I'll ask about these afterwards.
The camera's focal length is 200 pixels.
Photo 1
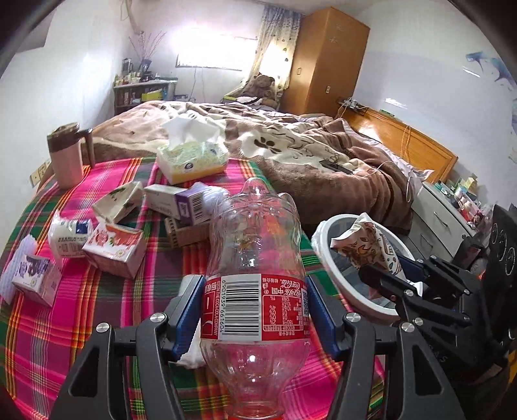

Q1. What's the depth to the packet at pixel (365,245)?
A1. 14.9 cm

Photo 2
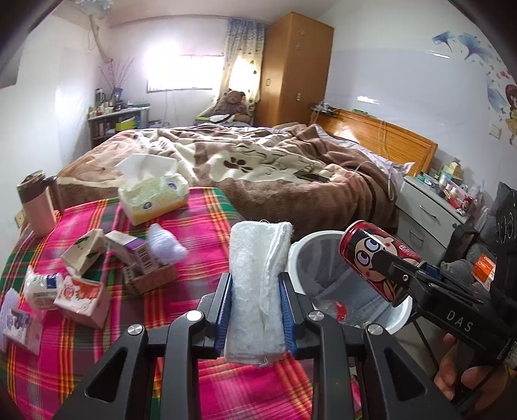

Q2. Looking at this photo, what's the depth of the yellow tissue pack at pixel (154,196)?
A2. 33.2 cm

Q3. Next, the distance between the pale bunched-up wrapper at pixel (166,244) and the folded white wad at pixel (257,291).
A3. 14.6 cm

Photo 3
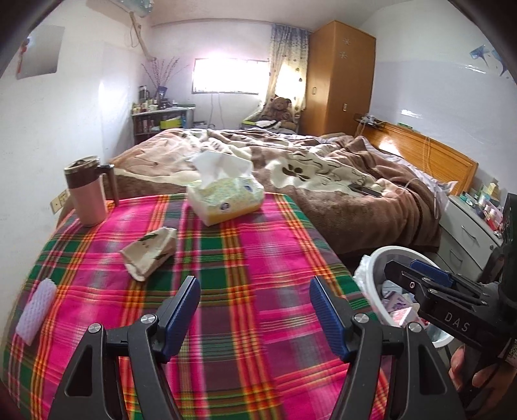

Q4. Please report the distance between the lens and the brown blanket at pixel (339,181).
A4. 84.7 cm

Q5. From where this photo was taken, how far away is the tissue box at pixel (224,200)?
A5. 34.5 cm

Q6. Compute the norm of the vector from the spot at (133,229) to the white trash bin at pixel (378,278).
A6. 51.2 cm

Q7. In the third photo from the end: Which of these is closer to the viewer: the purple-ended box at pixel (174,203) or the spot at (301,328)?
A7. the spot at (301,328)

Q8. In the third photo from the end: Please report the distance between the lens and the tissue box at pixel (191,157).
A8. 35.0 cm

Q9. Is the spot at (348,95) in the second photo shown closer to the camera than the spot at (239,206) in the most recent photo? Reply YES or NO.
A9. NO

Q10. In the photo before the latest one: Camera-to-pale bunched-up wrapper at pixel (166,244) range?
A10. 20.9 cm

